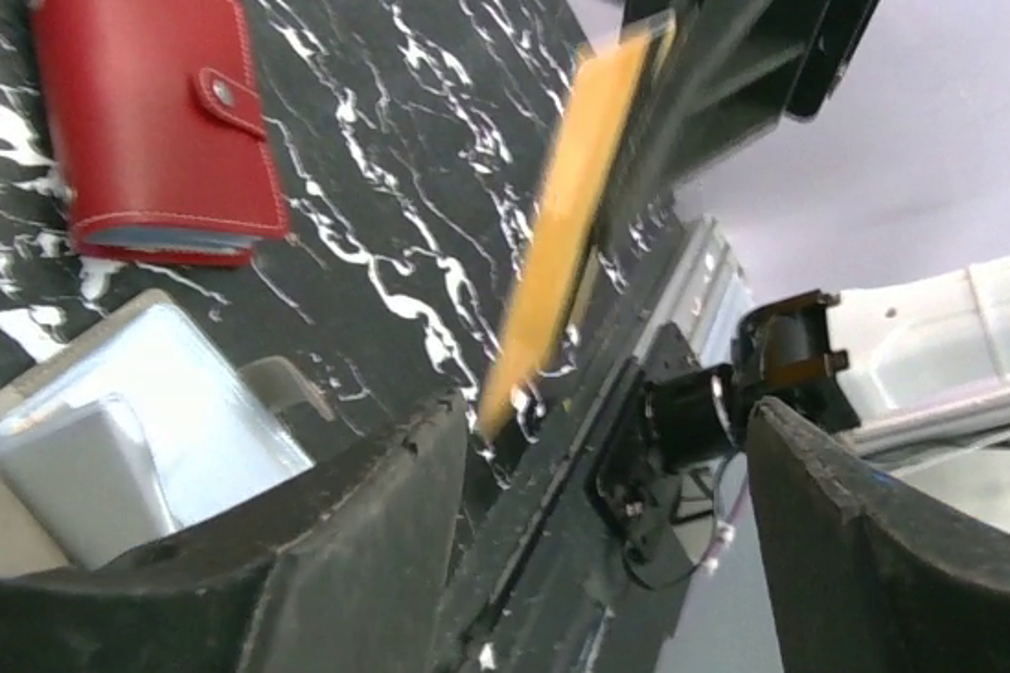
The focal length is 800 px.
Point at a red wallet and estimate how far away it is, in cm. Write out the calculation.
Position in the image: (155, 116)
Opposite edges: (48, 125), (256, 83)
Size in pixels = √((256 − 48)² + (125 − 83)²) = 212 px
True size ≈ 7.3 cm
Distance = focal length × true size ÷ size in pixels = 800 × 7.3 ÷ 212 = 27.5 cm
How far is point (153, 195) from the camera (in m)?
0.262
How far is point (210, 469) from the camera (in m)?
0.255
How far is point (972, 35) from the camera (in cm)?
62.1
